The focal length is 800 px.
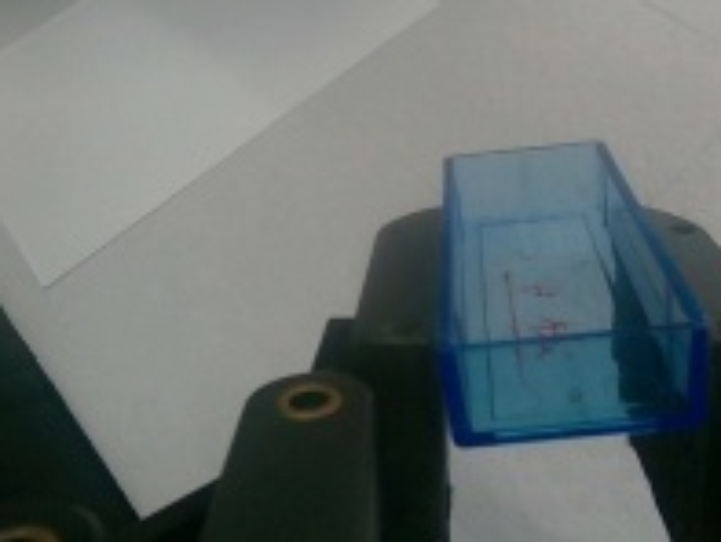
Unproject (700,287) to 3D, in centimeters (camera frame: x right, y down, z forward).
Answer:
(3.6, 0.2, 8.1)

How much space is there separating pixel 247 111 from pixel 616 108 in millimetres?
113

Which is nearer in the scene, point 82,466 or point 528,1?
point 82,466

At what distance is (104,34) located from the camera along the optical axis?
0.943ft

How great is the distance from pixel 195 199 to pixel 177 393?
0.06 m

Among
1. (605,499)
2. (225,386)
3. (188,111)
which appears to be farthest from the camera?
(188,111)

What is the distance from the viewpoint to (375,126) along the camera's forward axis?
0.24 metres

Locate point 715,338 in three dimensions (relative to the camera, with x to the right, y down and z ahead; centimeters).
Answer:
(3.3, 0.6, 7.1)

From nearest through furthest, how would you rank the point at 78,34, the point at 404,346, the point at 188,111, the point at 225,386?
the point at 404,346 < the point at 225,386 < the point at 188,111 < the point at 78,34

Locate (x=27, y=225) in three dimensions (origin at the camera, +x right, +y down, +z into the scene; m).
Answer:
(-0.099, -0.014, 0.252)

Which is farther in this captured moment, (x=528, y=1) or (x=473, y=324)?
(x=528, y=1)

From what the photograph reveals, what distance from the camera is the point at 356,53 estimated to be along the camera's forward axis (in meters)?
0.25

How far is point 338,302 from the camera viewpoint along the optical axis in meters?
0.21

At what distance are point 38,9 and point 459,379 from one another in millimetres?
282

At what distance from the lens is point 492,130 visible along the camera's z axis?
0.22m

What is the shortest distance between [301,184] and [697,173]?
0.11 m

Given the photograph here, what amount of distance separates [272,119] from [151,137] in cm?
3.9

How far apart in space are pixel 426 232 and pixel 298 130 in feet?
0.46

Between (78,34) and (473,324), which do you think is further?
(78,34)

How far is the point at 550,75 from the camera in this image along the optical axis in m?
0.23

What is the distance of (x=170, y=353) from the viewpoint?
216 millimetres

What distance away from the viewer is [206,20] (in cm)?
27.8

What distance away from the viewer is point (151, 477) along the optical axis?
20.0cm
